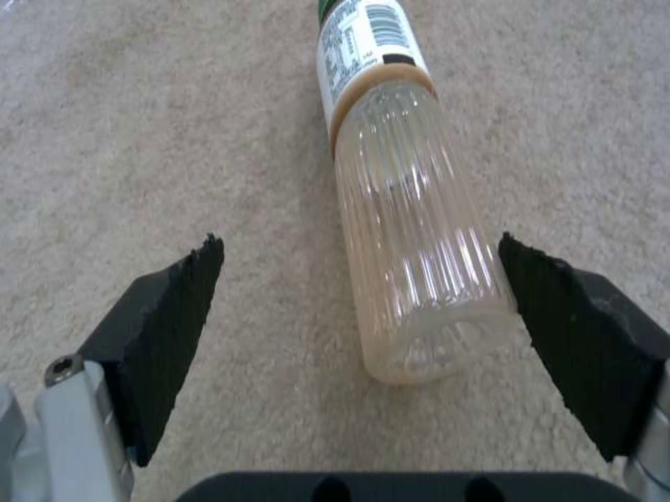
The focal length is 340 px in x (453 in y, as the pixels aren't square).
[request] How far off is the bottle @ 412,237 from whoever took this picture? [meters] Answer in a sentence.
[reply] The bottle @ 412,237 is at a depth of 0.116 metres.
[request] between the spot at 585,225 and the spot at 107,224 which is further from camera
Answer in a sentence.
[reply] Ranking the spot at 585,225 and the spot at 107,224 by depth, the farther comes out as the spot at 107,224.
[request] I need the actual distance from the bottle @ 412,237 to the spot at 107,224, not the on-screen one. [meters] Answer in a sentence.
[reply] The spot at 107,224 lies at a distance from the bottle @ 412,237 of about 0.176 metres.
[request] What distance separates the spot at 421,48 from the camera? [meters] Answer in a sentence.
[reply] In camera coordinates, the spot at 421,48 has a depth of 0.216 metres.
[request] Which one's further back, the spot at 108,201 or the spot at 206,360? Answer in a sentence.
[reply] For the spot at 108,201 versus the spot at 206,360, the deeper object is the spot at 108,201.
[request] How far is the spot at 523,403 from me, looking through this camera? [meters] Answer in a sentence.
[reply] From the lens, the spot at 523,403 is about 0.129 metres away.
